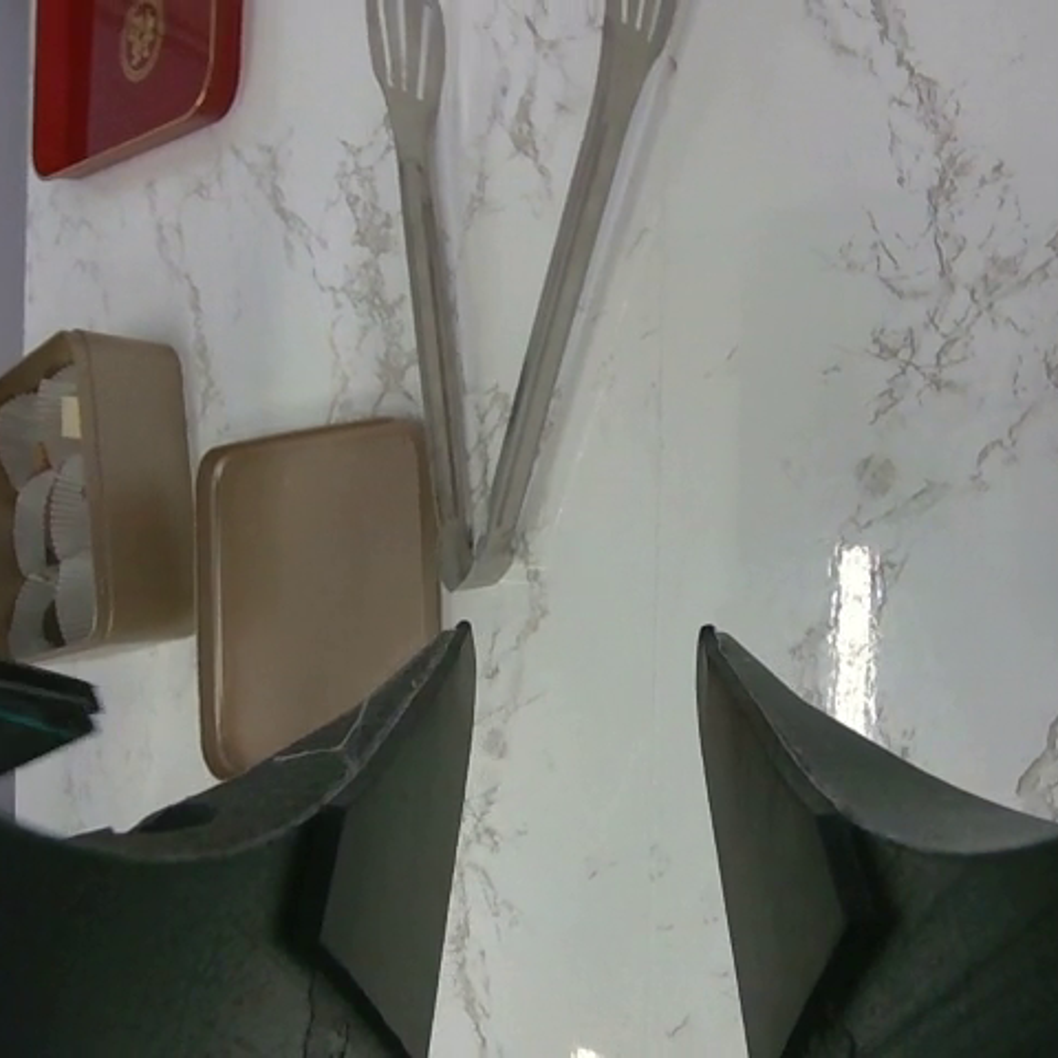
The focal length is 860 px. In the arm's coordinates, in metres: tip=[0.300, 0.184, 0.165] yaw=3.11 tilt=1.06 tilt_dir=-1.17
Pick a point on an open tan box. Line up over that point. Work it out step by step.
Open tan box: pixel (142, 490)
Going straight down, the gripper lands at: (875, 616)
Error right in the picture ≈ -0.406 m
Error up in the picture ≈ 0.063 m
Picture right, in the arm's axes = (cos(yaw), sin(yaw)) = (cos(3.11), sin(3.11)) = (-1.000, 0.032)
Picture up, in the arm's axes = (-sin(yaw), cos(yaw)) = (-0.032, -1.000)
Move = error right × picture right + error up × picture up = -0.406 × (-1.000, 0.032) + 0.063 × (-0.032, -1.000) = (0.404, -0.076) m
New position = tip + move = (0.300, 0.184) + (0.404, -0.076) = (0.704, 0.108) m
Length of the move = √(0.404² + (-0.076)²) = 0.411 m
Lined up already (within 0.02 m)? 0.411 ≥ 0.02, so no
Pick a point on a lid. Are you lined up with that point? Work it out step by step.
Lid: pixel (322, 585)
Going straight down, the gripper lands at: (875, 616)
Error right in the picture ≈ -0.280 m
Error up in the picture ≈ 0.009 m
Picture right, in the arm's axes = (cos(yaw), sin(yaw)) = (cos(3.11), sin(3.11)) = (-1.000, 0.032)
Picture up, in the arm's axes = (-sin(yaw), cos(yaw)) = (-0.032, -1.000)
Move = error right × picture right + error up × picture up = -0.280 × (-1.000, 0.032) + 0.009 × (-0.032, -1.000) = (0.280, -0.018) m
New position = tip + move = (0.300, 0.184) + (0.280, -0.018) = (0.580, 0.166) m
Length of the move = √(0.280² + (-0.018)²) = 0.281 m
Lined up (within 0.02 m)? 0.281 ≥ 0.02, so no
